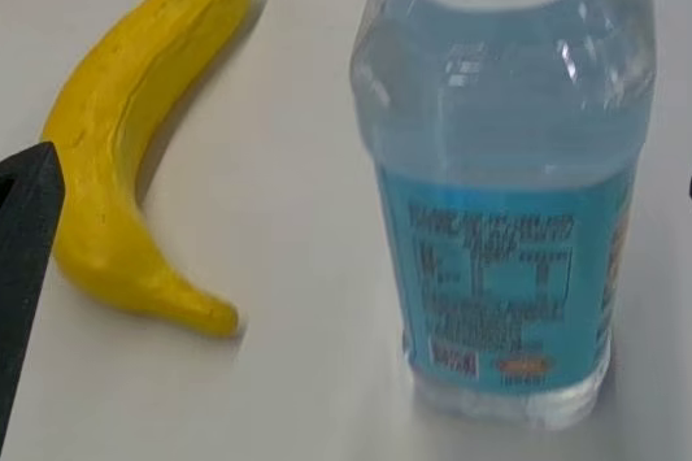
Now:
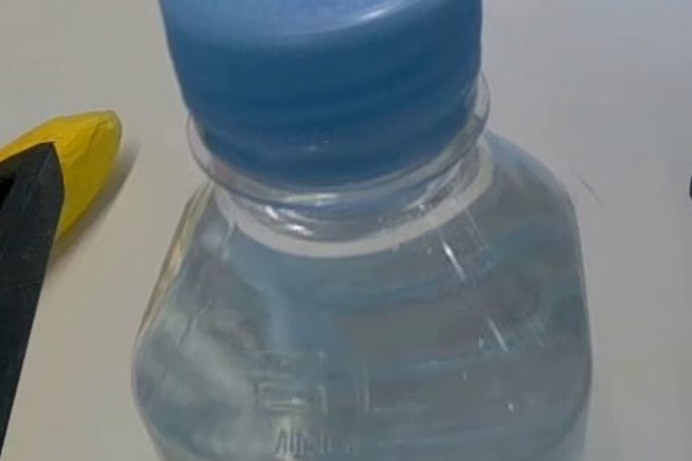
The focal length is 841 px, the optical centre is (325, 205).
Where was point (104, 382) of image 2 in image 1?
[255, 172]
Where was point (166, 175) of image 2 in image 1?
[295, 14]
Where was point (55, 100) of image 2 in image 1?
out of view
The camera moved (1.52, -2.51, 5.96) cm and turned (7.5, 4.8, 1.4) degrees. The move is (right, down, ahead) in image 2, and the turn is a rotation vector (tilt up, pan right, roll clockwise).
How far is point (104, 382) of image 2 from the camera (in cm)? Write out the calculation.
Same point in image 1: (255, 172)
Lens distortion: small
Corrected for the turn = (255, 172) rotated by (-7.5, -4.8, -1.4) degrees = (183, 285)
Parallax in y = 285 − 382 = -97 px
Pixels from centre = 285 − 205 = 80 px
Depth = (focal length × move down − pixels from centre × move ahead) ÷ parallax = (841 × (-2.51) − 80 × 5.96) ÷ (-97) = (-2110.91 − 476.8) ÷ (-97) = -2587.71 ÷ (-97) = 26.7 cm
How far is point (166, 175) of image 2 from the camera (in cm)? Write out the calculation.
Same point in image 1: (295, 14)
Lens distortion: small
Corrected for the turn = (295, 14) rotated by (-7.5, -4.8, -1.4) degrees = (222, 128)
Parallax in x = 222 − 166 = 56 px
Pixels from centre = 222 − 325 = -103 px
Depth = (focal length × move right − pixels from centre × move ahead) ÷ parallax = (841 × 1.52 − (-103) × 5.96) ÷ 56 = (1278.32 − (-613.88)) ÷ 56 = 1892.2 ÷ 56 = 33.8 cm
